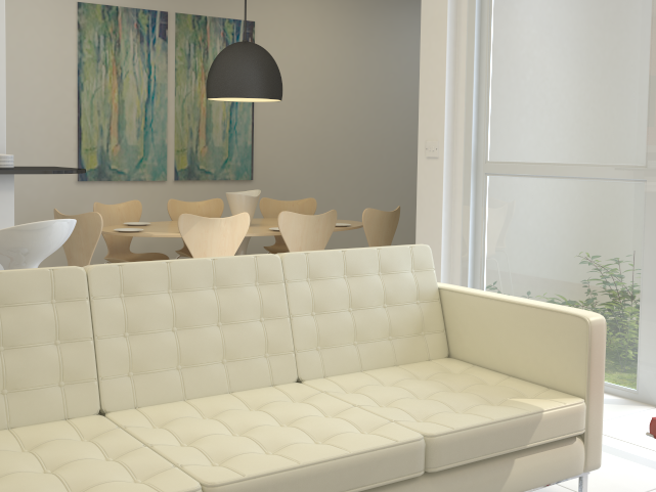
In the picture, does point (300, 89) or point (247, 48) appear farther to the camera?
point (300, 89)

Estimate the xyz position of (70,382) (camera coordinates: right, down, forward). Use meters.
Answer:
(-0.84, 0.44, 2.97)

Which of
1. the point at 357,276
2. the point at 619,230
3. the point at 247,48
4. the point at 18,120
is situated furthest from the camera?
the point at 18,120

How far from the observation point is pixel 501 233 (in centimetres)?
570

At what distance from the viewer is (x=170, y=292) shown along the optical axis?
323 centimetres

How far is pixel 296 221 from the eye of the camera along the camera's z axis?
634 cm

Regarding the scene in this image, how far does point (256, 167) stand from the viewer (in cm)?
867

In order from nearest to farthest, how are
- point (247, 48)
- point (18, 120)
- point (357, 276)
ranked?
point (357, 276), point (247, 48), point (18, 120)

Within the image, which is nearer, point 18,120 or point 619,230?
point 619,230

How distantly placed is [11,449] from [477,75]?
397 centimetres

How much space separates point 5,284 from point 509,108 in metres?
3.58

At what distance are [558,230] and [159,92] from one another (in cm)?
410

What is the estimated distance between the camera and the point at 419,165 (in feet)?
19.9

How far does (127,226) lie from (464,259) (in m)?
2.59

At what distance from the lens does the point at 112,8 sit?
7.66 m

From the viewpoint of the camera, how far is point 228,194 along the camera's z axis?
6.99 meters

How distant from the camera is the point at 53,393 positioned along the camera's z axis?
2926 mm

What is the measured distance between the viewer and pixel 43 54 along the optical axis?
7.37m

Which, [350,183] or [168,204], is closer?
[168,204]

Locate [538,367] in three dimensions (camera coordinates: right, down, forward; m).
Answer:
(0.81, 0.47, 3.52)

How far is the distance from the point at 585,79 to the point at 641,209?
32.1 inches

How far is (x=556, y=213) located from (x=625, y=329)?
79 cm

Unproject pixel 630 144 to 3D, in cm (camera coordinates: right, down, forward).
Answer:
(164, -55, 490)
